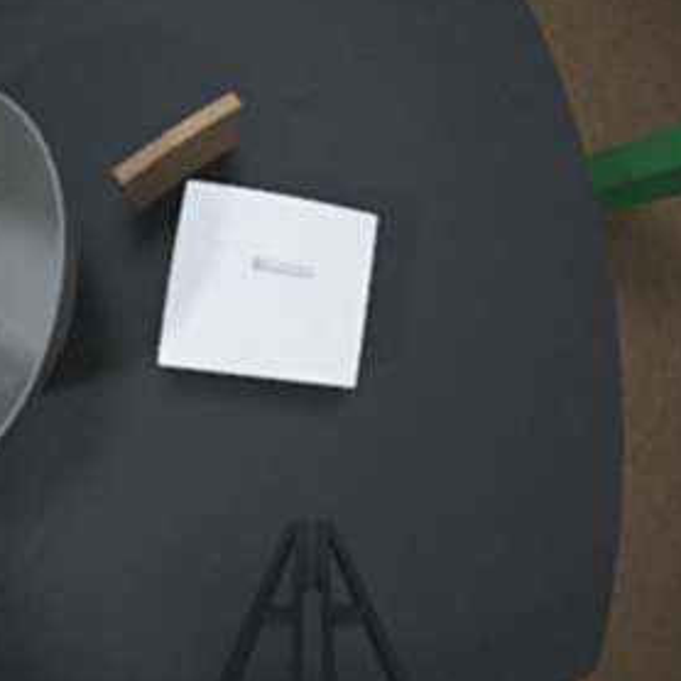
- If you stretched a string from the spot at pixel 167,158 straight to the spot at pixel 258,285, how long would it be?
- 10 centimeters
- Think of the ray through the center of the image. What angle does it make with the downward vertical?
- 17°
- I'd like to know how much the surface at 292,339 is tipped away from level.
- 0°
